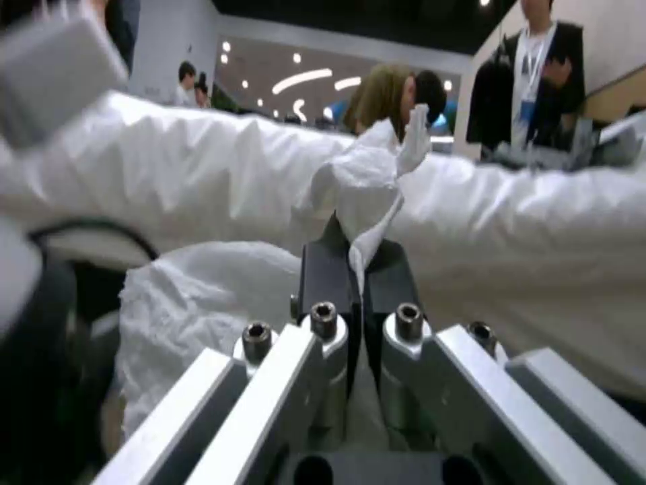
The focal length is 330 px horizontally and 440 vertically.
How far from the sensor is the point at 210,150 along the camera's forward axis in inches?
17.56

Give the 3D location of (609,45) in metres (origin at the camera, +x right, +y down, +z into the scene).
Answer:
(1.421, -0.736, 1.617)

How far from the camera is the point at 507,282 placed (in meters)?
0.44

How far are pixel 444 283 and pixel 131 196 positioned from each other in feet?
1.44

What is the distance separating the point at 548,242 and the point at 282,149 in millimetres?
358

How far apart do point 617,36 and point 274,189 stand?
6.568 ft

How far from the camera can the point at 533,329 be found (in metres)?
0.45

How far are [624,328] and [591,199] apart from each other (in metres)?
0.15

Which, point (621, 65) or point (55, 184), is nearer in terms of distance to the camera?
point (55, 184)

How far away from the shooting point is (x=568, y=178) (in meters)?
0.42

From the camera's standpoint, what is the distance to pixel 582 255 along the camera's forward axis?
42.7cm

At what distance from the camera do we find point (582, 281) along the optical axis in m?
0.44

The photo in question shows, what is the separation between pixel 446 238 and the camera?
1.357 ft

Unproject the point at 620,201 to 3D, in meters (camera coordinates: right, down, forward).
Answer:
(0.381, -0.039, 0.416)

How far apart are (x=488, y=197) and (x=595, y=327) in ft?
0.70

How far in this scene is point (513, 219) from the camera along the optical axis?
0.41 meters

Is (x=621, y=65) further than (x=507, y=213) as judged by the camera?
Yes

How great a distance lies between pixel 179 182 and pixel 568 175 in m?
0.52

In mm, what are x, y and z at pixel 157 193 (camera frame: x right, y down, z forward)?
(-229, -50, 448)

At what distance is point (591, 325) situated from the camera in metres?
0.44

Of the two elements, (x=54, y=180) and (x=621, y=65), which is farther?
(x=621, y=65)
